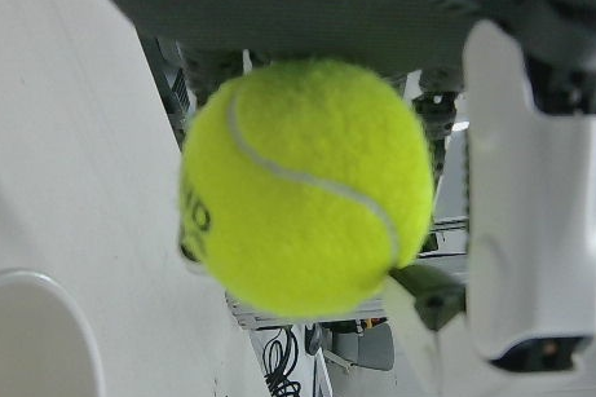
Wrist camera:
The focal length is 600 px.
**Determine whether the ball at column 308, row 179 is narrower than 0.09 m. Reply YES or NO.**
YES.

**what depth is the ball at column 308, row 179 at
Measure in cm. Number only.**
10.4

